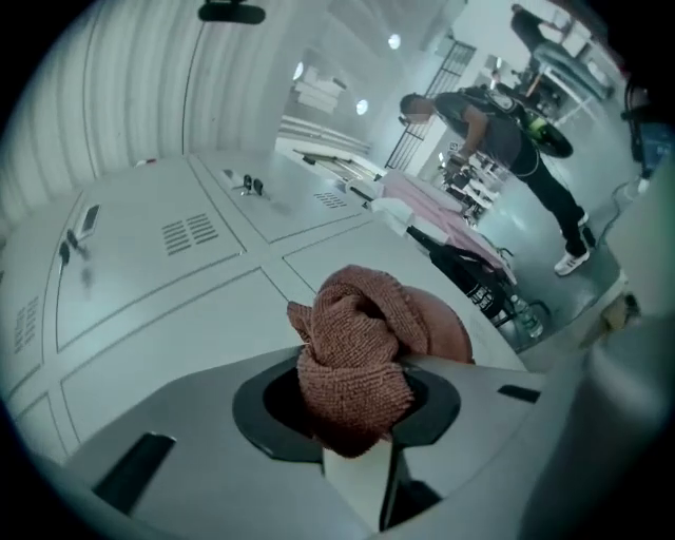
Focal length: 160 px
Which has more distance from the camera: the point at (324,145) or the point at (480,256)?
=> The point at (324,145)
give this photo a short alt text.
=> gripper holding a brown towel near pale lockers
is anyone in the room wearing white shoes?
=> yes, the person leaning forward has white shoes on.
How far does the cloth located at (358,349) lie from the point of view of this shot? (Unit: mm)
=> ~67 millimetres
Is the point at (400,289) nearer to the point the photo was taken from than the point at (390,271)? True or false?
=> True
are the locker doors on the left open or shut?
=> the locker doors are shut.
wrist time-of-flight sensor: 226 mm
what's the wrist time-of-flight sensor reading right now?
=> it's reading 226 mm.
